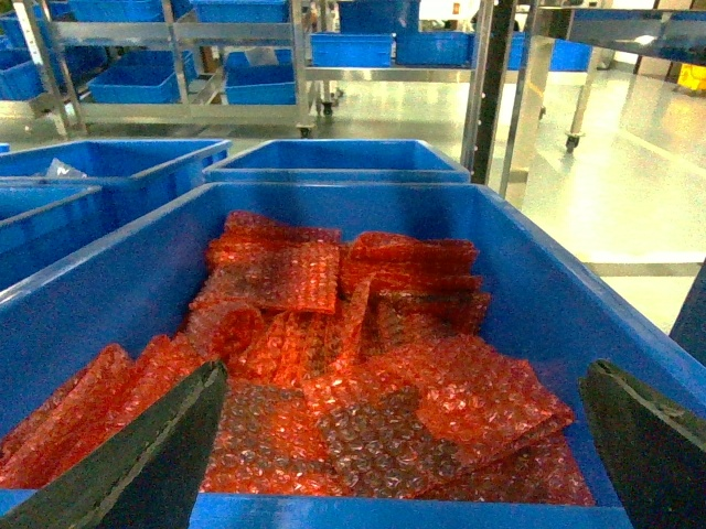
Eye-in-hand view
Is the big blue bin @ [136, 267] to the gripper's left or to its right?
Confirmed: left.
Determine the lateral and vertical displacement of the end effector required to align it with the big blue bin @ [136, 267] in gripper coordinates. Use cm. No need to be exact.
Move 20 centimeters to the left and 11 centimeters down.
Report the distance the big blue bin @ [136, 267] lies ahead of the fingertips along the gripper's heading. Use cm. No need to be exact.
I'd say 24 centimeters.
